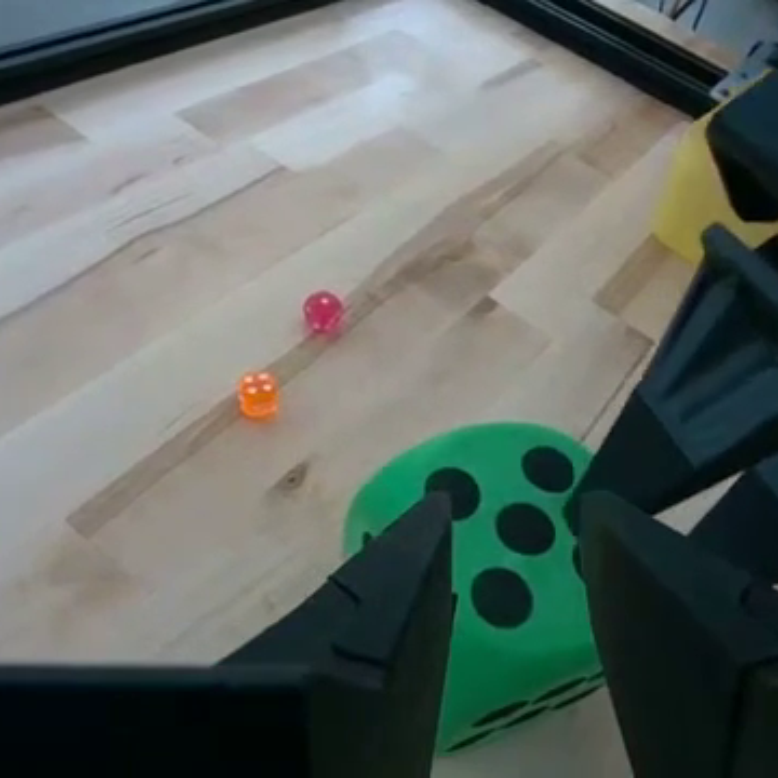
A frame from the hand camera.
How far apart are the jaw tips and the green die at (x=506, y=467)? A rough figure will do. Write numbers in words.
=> Ten centimetres.
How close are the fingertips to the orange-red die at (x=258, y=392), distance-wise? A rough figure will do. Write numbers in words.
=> Twenty-one centimetres.
